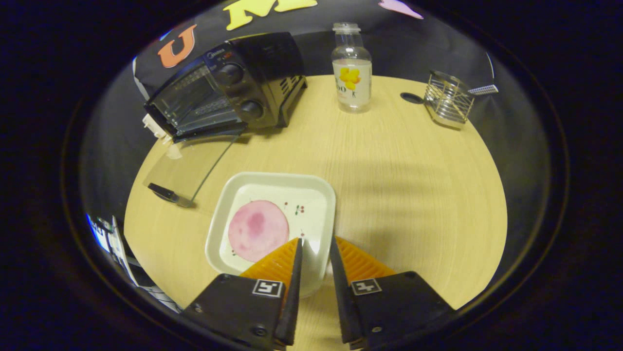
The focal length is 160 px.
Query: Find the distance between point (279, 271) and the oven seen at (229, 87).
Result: 24.0 cm
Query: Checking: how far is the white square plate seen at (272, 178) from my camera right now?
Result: 18.6 cm
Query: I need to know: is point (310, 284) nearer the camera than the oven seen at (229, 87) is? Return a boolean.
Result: True
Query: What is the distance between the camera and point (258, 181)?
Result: 19.5 cm
